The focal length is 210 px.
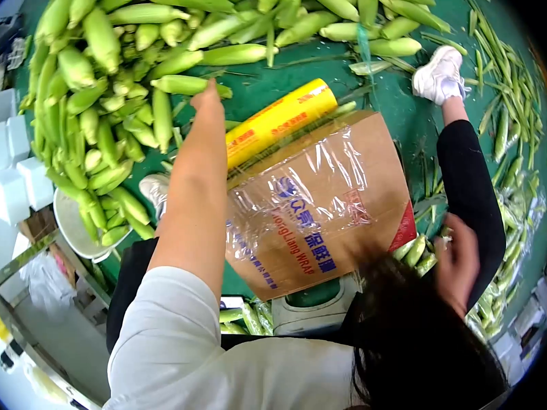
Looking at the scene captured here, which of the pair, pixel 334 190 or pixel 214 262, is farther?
pixel 334 190

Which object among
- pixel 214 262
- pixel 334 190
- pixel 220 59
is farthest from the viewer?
pixel 220 59

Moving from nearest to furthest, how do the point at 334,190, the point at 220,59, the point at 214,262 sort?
the point at 214,262 → the point at 334,190 → the point at 220,59

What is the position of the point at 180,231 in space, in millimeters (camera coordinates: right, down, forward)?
(-103, 30, 217)

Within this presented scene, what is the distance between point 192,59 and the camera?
43.5 centimetres

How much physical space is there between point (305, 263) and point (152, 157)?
579 mm

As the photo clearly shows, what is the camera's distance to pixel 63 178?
1.585ft

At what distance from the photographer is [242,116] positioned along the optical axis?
541 millimetres

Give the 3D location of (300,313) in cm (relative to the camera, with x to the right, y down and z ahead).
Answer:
(7.3, 26.8, 46.9)

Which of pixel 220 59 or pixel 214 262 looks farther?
pixel 220 59

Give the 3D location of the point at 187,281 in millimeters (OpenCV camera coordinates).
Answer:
(-75, 70, 169)

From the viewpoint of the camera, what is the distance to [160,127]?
50.9 cm

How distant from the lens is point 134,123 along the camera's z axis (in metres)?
0.507

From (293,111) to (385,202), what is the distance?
28.1 centimetres

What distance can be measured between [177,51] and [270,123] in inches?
13.50

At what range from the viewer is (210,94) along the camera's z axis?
412 millimetres

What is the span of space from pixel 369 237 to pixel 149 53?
66.2 centimetres

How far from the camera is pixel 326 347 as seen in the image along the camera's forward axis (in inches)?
7.96

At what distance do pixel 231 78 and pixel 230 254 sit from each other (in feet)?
1.524

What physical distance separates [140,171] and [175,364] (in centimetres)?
69.7

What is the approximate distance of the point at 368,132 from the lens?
329 mm

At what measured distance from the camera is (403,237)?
41.1 cm
